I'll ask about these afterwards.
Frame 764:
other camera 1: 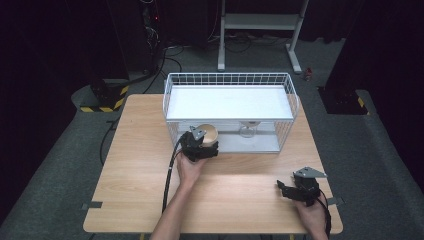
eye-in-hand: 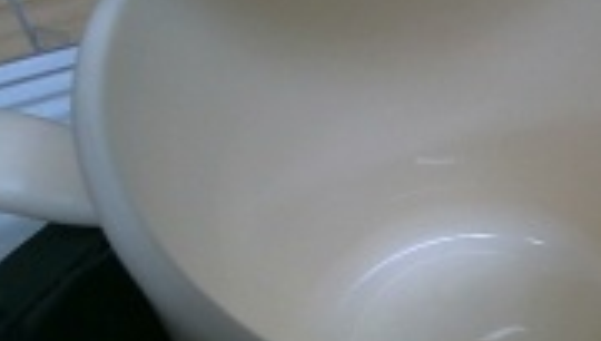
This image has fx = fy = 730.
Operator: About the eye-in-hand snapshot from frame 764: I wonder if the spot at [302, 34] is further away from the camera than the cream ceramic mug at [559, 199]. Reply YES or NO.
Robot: NO
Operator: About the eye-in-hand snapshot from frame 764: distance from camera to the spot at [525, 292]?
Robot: ~12.3 cm
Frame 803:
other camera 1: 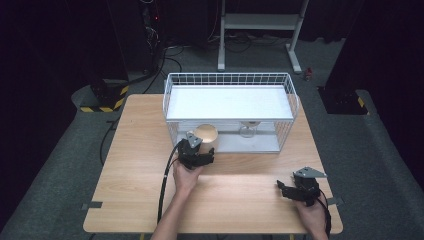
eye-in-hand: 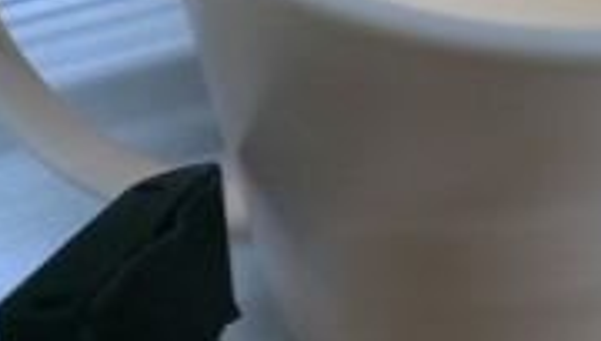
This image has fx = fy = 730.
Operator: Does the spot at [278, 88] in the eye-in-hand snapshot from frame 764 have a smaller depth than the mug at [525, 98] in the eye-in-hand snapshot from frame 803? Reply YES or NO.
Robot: NO
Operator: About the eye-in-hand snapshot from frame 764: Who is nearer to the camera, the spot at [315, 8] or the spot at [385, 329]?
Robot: The spot at [315, 8]
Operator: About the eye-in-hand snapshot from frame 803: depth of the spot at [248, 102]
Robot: ~7.8 cm
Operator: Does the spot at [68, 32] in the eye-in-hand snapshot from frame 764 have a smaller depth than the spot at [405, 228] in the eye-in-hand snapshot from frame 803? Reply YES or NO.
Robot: NO
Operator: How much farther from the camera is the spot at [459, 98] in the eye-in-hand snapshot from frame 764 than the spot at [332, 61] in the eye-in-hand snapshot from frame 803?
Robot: 5.6 cm
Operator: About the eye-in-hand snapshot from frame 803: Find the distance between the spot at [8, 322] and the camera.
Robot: ~6.9 cm
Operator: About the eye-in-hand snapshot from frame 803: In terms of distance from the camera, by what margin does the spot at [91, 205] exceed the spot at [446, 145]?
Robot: ~9.9 cm
